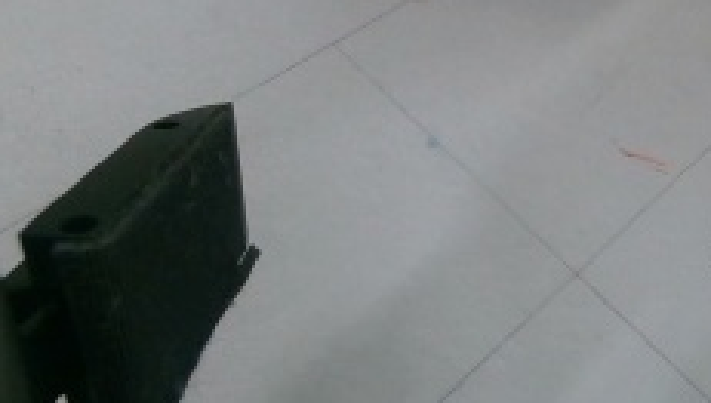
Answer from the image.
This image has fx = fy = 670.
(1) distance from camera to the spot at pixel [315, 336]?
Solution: Depth: 14.8 centimeters.
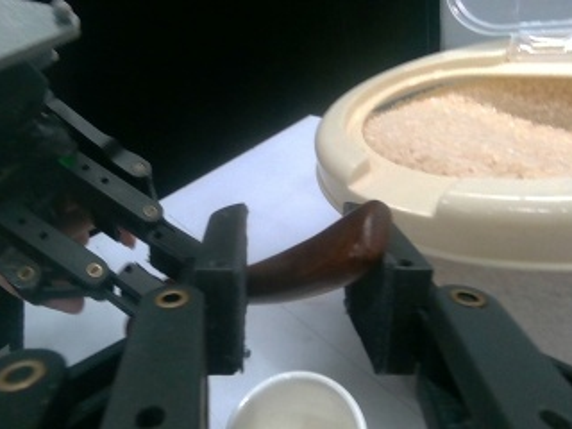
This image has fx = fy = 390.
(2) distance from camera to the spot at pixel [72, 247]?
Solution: Depth: 13.6 centimeters.
